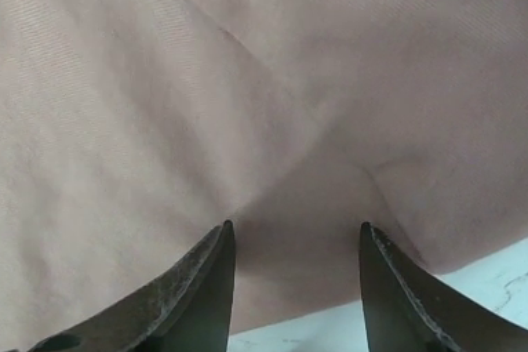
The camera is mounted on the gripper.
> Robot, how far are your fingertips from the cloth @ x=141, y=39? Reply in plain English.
Distance from the fingertips to the cloth @ x=141, y=39: 66 mm.
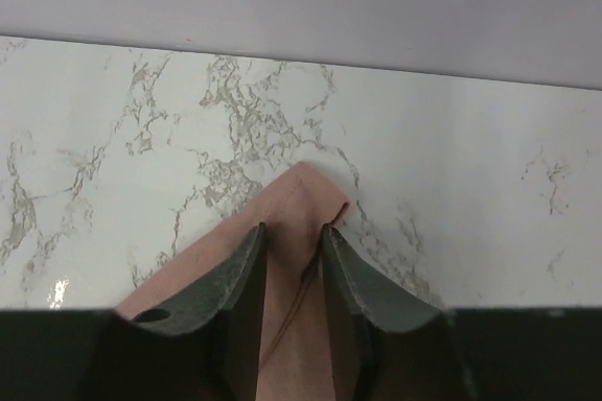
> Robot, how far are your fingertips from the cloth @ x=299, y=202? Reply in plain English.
Distance from the fingertips to the cloth @ x=299, y=202: 15 mm.
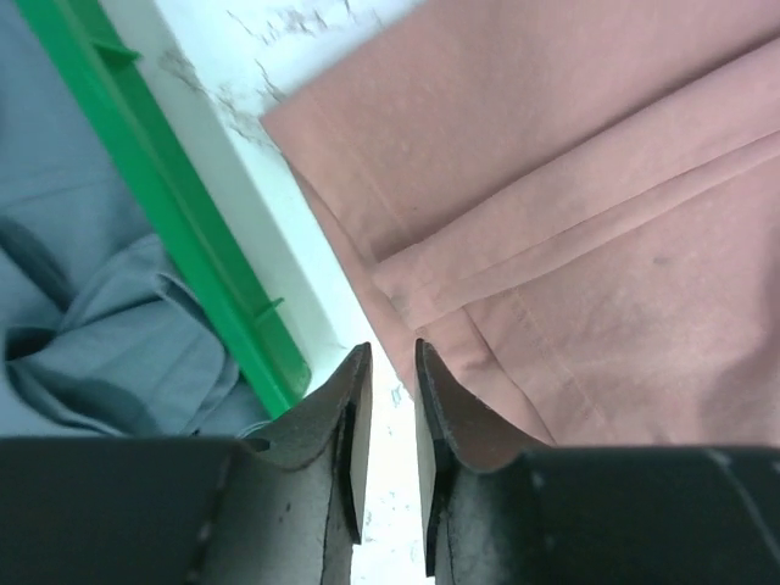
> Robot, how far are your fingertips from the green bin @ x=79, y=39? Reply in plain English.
Distance from the fingertips to the green bin @ x=79, y=39: 151 mm.
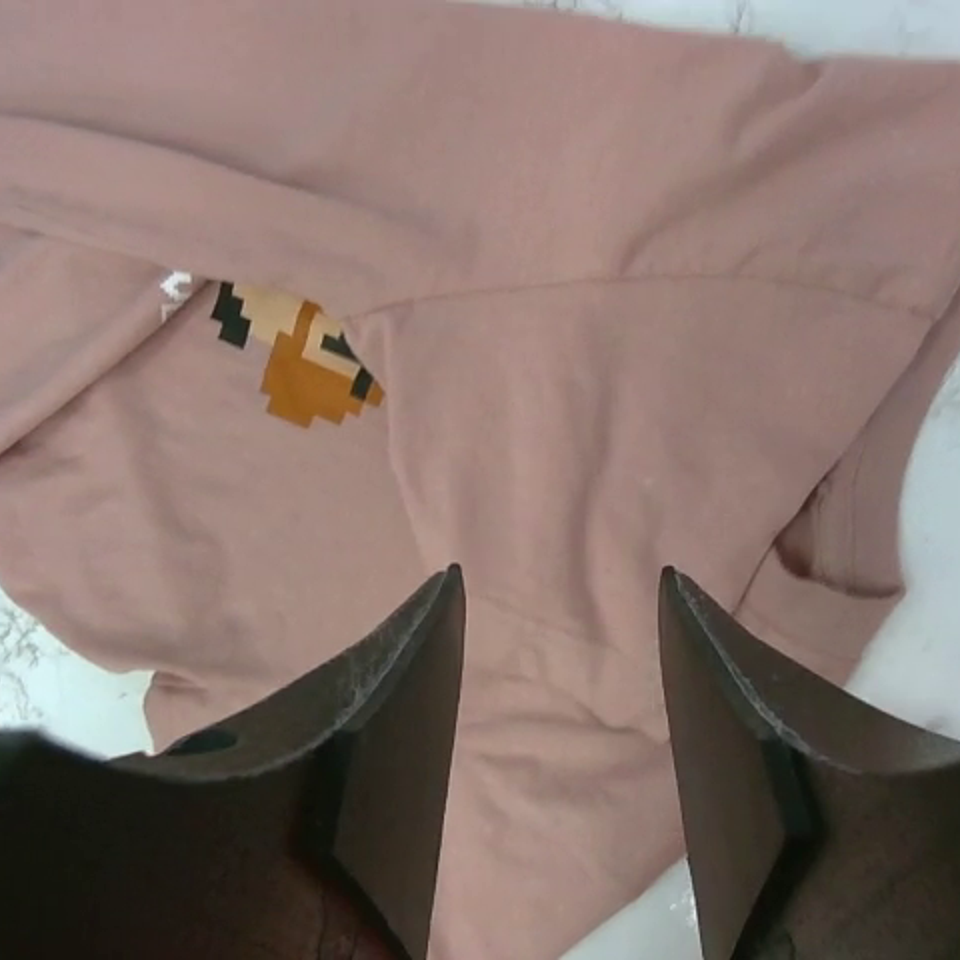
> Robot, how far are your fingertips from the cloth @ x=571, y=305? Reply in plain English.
Distance from the fingertips to the cloth @ x=571, y=305: 178 mm.
